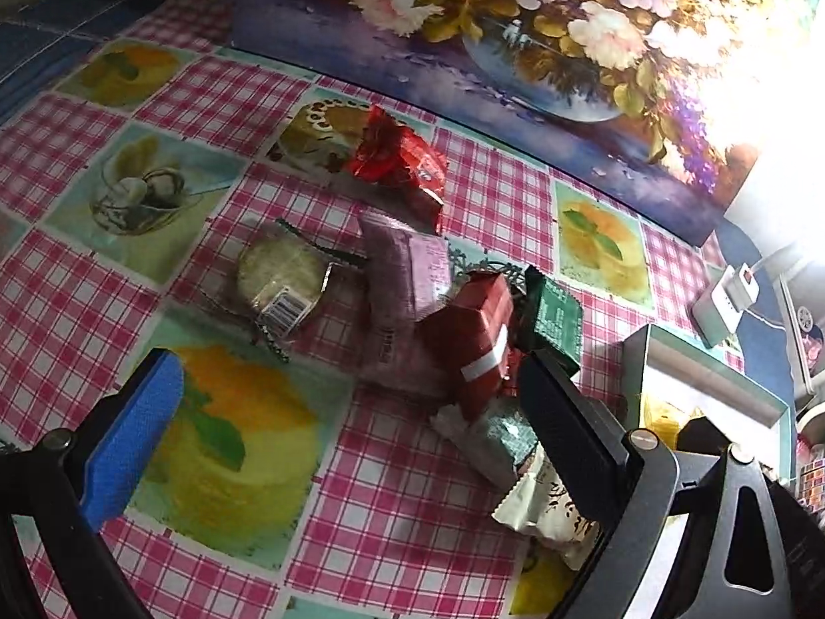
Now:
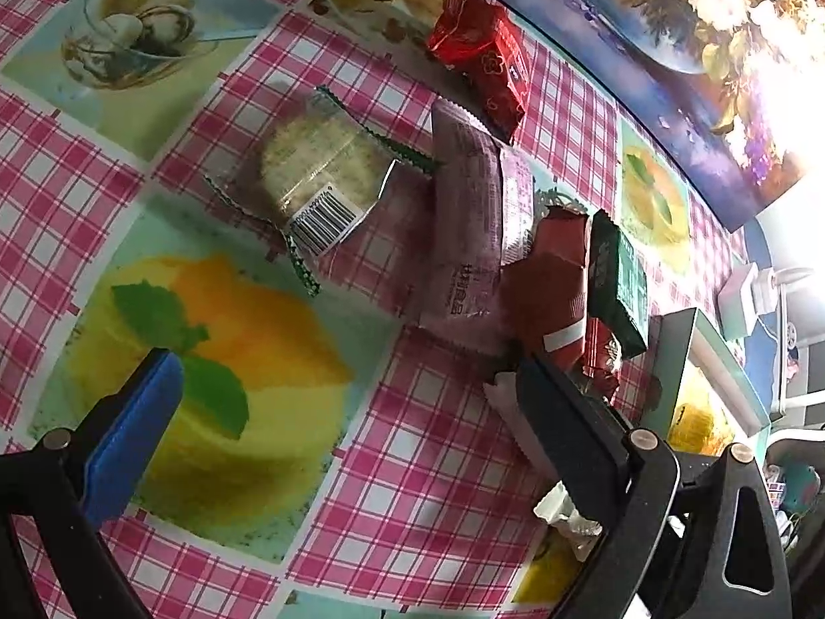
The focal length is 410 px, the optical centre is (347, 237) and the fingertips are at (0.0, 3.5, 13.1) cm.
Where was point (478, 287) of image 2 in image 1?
[399, 341]
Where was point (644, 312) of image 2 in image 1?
[580, 338]
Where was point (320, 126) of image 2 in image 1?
[275, 246]
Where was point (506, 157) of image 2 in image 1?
[416, 243]
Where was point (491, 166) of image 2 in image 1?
[402, 252]
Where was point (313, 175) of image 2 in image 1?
[274, 281]
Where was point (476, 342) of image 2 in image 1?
[417, 386]
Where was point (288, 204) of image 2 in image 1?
[258, 303]
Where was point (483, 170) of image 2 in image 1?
[395, 256]
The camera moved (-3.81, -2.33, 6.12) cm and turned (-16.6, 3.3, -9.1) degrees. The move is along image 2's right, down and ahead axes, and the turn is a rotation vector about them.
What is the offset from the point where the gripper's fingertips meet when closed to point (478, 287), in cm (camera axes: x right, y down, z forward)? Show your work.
Same point in image 1: (399, 341)
Lens distortion: small
Without the rotation = (399, 341) rotated by (16.6, -3.3, 9.1) degrees = (367, 225)
Parallax in x = 367 - 478 = -111 px
Pixels from centre = 367 - 347 = 20 px
Depth = (focal length × move right - pixels from centre × move ahead) / parallax = (410 × (-3.81) - 20 × 6.12) / (-111) = (-1562.1 - 122.4) / (-111) = -1684.5 / (-111) = 15.2 cm
Right of the camera ≈ 5.0 cm
Down from the camera ≈ 1.9 cm
From the fingertips = (right, down, depth) - fingertips = (5.0, 1.9, 15.2) - (0.0, 3.5, 13.1) = (5.0, -1.6, 2.1) cm
Would closing now pinch that exact spot? no
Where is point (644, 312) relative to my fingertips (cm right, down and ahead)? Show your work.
Same point in image 1: (580, 338)
Lens distortion: too large to triangulate
Estimated depth ≈ 17.4 cm
Right of the camera ≈ 15.9 cm
Down from the camera ≈ 4.0 cm
From the fingertips = (right, down, depth) - fingertips = (15.9, 4.0, 17.4) - (0.0, 3.5, 13.1) = (15.9, 0.5, 4.3) cm
Would closing now pinch that exact spot? no
